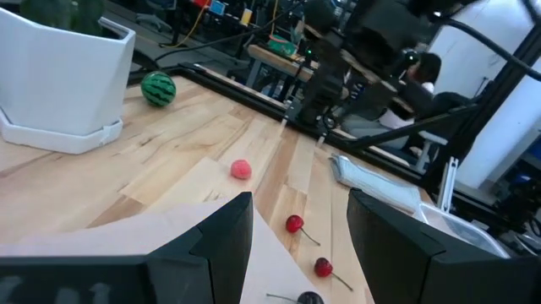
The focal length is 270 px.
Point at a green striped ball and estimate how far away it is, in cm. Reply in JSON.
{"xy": [158, 89], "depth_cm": 49.3}
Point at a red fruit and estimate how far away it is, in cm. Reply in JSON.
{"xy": [241, 169], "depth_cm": 41.7}
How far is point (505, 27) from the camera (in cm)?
344.1
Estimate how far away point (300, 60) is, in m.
2.06
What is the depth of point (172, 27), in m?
4.32
